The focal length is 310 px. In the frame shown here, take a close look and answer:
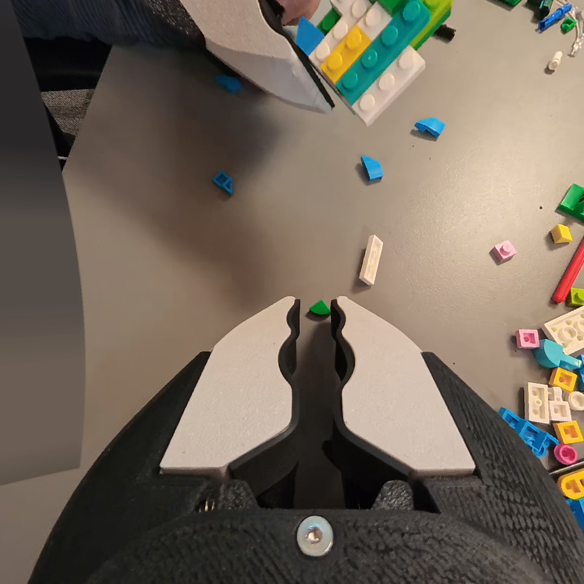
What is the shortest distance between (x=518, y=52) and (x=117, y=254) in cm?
27.2

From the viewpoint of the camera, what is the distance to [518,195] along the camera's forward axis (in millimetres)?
162

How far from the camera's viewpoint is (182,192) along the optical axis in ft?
0.626

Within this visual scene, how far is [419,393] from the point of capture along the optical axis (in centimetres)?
7.5

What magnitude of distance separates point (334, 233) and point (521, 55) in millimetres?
173

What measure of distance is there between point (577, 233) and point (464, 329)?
0.080m

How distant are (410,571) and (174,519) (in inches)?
1.56

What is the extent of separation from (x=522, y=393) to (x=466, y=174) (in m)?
0.119

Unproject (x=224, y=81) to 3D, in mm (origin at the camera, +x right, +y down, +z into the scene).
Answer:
(-40, -131, 215)

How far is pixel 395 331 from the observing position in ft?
0.325

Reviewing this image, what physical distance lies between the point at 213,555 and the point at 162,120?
23.3 cm

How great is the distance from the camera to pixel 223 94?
0.216 meters

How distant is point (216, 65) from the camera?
226mm

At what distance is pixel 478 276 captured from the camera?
0.487 feet

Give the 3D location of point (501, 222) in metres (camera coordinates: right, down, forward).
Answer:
(0.111, -0.036, 0.158)

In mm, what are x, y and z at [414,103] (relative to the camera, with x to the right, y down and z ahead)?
(76, -113, 195)

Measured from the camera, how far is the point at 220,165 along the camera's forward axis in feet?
0.638

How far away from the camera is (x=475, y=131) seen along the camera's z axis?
0.182 metres
